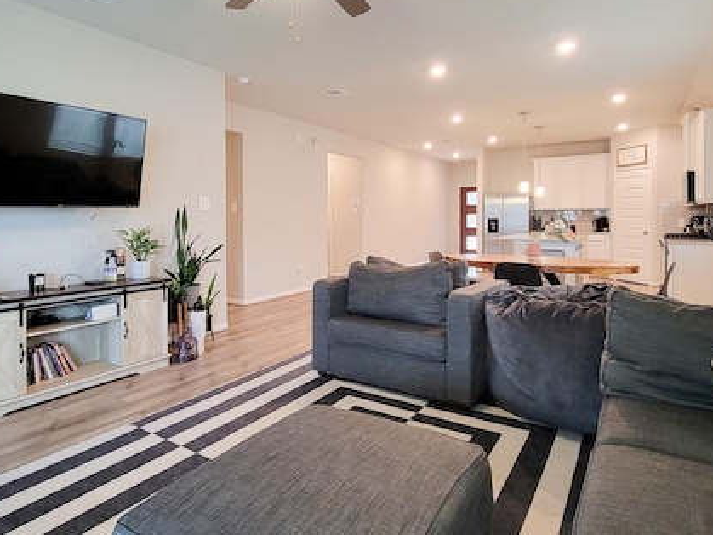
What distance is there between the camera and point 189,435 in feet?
8.11

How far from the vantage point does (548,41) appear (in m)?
3.85

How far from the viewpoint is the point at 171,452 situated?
2.30 meters

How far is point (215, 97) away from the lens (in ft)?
14.6

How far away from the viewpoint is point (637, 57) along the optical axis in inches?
169

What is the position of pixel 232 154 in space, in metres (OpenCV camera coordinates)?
(-1.62, -1.48, 5.92)

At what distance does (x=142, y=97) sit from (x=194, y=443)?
293 centimetres

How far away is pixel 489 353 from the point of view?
297 centimetres

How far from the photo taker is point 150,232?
155 inches

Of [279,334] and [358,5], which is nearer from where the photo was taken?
[358,5]

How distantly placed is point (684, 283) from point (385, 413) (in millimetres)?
4713

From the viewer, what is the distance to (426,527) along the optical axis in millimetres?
1109

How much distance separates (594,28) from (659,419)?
3127 mm

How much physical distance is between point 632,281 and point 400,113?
190 inches

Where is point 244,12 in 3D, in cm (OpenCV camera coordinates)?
(-80, -180, 318)

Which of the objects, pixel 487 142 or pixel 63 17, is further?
pixel 487 142

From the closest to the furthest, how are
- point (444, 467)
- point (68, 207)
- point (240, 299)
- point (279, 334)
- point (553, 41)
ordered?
point (444, 467)
point (68, 207)
point (553, 41)
point (279, 334)
point (240, 299)

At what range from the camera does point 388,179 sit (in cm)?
944

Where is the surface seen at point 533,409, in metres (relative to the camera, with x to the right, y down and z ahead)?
(0.96, 0.77, 2.66)

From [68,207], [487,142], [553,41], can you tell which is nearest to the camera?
[68,207]

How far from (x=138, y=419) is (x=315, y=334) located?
4.20 feet

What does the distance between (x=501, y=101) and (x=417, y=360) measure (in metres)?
4.06

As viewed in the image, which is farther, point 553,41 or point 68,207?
point 553,41
